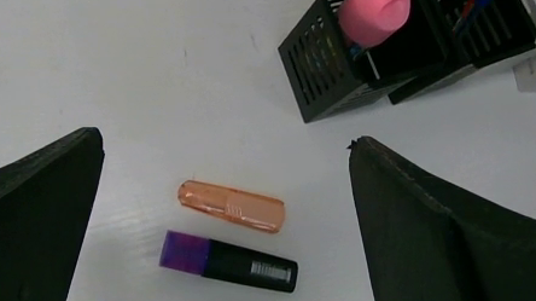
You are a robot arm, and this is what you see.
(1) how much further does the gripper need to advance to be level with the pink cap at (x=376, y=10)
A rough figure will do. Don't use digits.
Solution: six inches
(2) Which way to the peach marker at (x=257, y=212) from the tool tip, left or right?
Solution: right
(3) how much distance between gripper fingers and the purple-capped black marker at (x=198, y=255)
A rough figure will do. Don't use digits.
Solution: nine inches
